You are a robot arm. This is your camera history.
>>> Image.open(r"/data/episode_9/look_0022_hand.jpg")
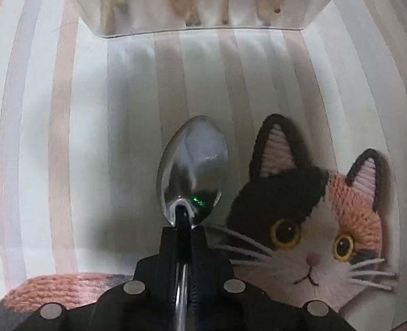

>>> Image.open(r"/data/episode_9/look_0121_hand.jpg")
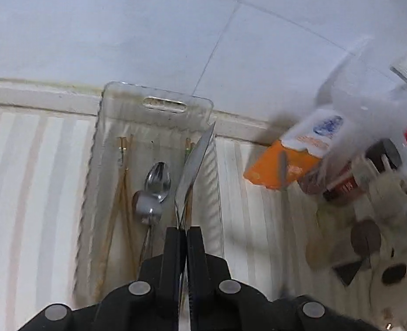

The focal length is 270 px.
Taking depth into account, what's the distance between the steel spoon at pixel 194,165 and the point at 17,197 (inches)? 11.0
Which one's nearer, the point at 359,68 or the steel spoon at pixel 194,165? steel spoon at pixel 194,165
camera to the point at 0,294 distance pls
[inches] 8.9
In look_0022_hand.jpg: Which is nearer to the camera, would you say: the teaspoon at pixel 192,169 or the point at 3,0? teaspoon at pixel 192,169
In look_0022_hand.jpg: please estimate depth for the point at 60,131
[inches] 5.3
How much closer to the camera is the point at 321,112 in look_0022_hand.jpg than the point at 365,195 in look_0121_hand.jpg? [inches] 8.1
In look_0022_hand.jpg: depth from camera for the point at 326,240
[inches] 5.4
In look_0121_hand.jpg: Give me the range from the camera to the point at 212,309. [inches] 3.0
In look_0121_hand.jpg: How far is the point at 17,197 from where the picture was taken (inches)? 11.3
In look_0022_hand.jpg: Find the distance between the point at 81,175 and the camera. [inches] 5.2
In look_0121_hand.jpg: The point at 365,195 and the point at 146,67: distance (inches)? 14.2
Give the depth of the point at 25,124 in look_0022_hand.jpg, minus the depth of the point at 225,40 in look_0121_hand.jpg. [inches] -6.3
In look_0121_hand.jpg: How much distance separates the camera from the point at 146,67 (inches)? 12.8
